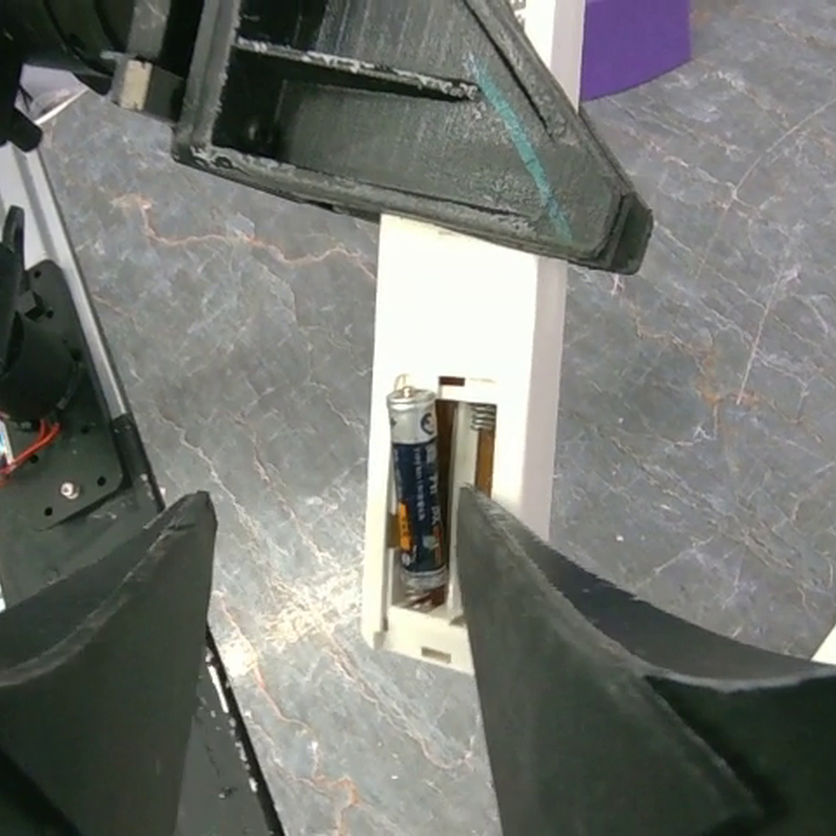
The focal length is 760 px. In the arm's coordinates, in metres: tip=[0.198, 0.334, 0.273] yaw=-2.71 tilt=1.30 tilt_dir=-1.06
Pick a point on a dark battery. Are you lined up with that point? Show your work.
Dark battery: at (408, 401)
Where the gripper would land if lowered vertically: (353, 524)
Error right in the image: about 0.017 m
Error up in the image: about 0.020 m
Image right, in the arm's axes = (cos(yaw), sin(yaw)) = (cos(-2.71), sin(-2.71)) = (-0.908, -0.418)
Image up, in the arm's axes = (-sin(yaw), cos(yaw)) = (0.418, -0.908)
Move = error right * image right + error up * image up = 0.017 * (-0.908, -0.418) + 0.020 * (0.418, -0.908) = (-0.007, -0.025) m
Goal = tip + move = (0.198, 0.334) + (-0.007, -0.025) = (0.191, 0.309) m
Distance to move = sqrt((-0.007)^2 + (-0.025)^2) = 0.026 m
Lined up (within 0.02 m)? 0.026 >= 0.02, so no
